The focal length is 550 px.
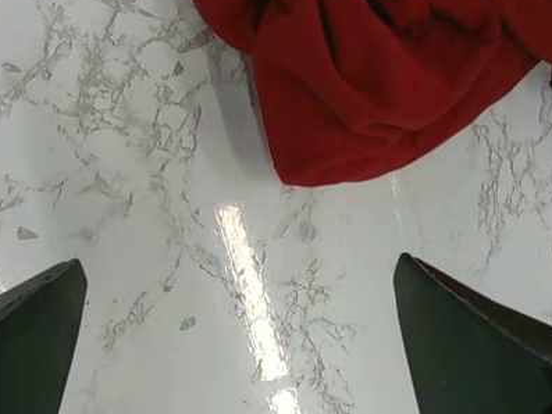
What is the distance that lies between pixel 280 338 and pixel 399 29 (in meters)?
0.196

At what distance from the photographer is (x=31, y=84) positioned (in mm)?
289

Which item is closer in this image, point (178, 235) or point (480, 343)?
point (480, 343)

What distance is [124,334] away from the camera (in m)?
0.306

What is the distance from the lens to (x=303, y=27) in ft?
0.903

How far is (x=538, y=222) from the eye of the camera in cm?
41.3

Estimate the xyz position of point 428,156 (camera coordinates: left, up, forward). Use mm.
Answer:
(-104, 35, 379)

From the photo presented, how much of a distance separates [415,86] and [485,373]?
0.203m

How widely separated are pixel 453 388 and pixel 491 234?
1.021 ft

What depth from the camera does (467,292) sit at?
11.7 cm

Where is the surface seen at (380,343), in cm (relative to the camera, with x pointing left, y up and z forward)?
(-6.9, -9.1, 36.5)

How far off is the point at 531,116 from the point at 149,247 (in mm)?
294

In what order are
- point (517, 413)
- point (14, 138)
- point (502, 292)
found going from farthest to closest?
point (502, 292) → point (14, 138) → point (517, 413)

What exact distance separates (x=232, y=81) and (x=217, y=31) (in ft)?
0.117

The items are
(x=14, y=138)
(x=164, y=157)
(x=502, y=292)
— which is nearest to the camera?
(x=14, y=138)

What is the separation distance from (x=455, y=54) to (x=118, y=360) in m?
0.258

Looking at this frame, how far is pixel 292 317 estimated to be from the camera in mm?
343

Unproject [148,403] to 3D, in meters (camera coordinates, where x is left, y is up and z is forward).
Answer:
(0.074, -0.114, 0.311)

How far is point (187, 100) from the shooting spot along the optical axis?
1.048 feet

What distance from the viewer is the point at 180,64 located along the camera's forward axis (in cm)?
31.8

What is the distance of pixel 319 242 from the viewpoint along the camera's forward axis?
34.9 centimetres

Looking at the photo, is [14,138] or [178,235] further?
[178,235]
